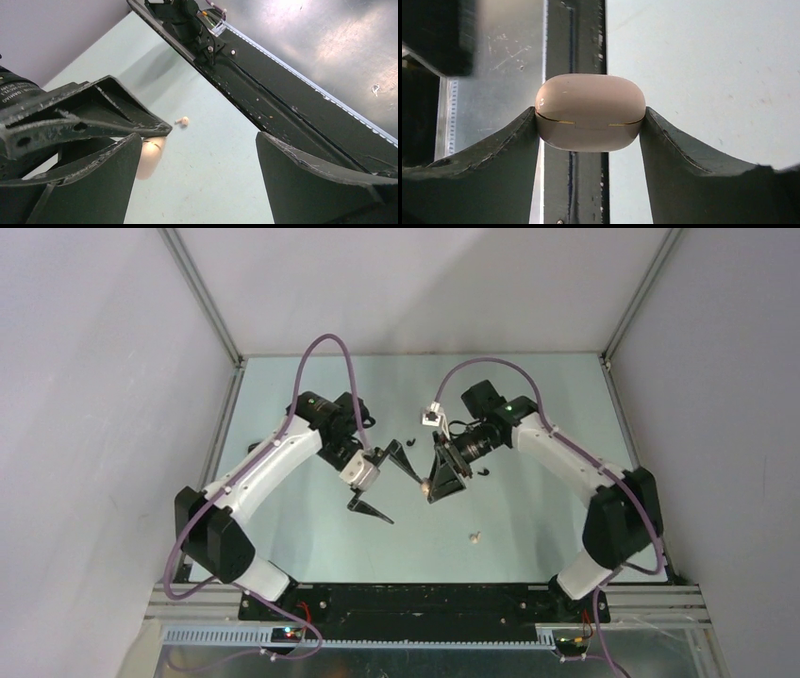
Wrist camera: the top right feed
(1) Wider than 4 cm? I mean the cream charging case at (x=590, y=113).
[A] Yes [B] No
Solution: [A] Yes
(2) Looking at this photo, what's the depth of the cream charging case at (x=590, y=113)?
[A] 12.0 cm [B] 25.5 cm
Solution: [A] 12.0 cm
